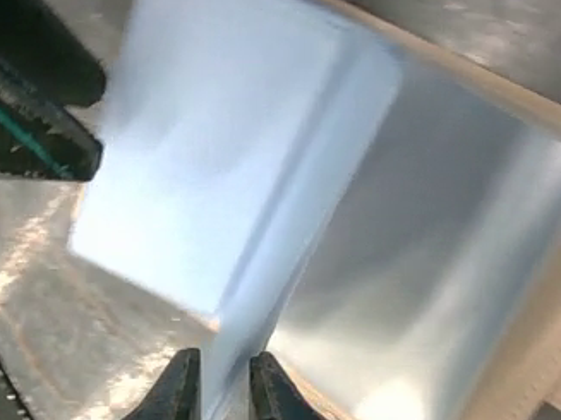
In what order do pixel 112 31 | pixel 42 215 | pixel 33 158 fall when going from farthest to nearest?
pixel 42 215
pixel 112 31
pixel 33 158

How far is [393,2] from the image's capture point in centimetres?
18.4

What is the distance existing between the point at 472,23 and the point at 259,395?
111 mm

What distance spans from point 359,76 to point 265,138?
2.7 centimetres

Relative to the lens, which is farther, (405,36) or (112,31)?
(112,31)

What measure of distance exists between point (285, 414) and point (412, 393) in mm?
73

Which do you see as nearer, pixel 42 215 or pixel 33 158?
pixel 33 158

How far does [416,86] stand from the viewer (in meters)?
0.164

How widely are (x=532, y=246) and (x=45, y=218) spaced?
17.7cm

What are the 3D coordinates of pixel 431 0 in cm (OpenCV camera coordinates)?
(3.8, -5.2, 18.0)

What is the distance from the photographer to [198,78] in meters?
0.181

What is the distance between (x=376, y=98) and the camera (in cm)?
16.6

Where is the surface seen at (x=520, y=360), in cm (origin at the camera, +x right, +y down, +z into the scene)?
(5.7, 3.6, 16.0)

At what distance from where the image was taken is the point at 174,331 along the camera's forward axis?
0.741 ft

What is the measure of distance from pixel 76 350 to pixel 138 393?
3.3 cm

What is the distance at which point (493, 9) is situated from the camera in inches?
6.78

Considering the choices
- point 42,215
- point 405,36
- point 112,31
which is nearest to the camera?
point 405,36

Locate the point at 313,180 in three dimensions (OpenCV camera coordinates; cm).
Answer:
(0.8, -0.7, 16.8)

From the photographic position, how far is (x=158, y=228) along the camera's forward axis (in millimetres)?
181

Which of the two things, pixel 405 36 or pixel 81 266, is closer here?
pixel 405 36

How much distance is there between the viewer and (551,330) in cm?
15.8

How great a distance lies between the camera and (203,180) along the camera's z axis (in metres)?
0.177

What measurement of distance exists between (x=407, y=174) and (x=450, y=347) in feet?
0.140
